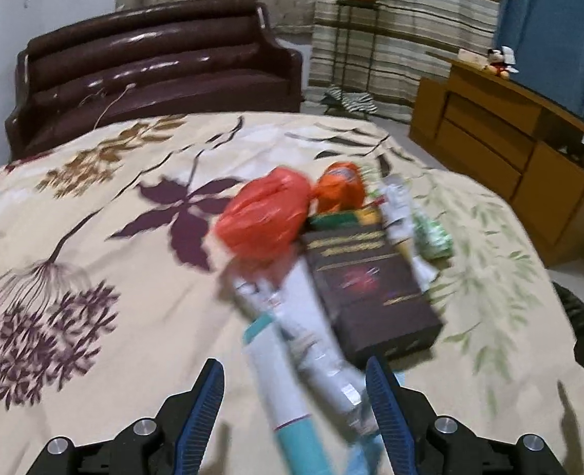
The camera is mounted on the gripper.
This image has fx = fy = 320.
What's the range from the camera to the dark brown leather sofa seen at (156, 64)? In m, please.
Roughly 1.823 m.
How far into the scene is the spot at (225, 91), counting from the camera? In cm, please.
174.5 cm, roughly.
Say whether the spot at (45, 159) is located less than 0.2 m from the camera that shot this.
No.
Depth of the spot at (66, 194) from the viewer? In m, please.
It's 0.276 m away.
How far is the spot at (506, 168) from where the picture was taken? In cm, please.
The spot at (506, 168) sits about 129.7 cm away.
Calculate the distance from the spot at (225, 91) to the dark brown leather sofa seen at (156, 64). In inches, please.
About 25.1 in.
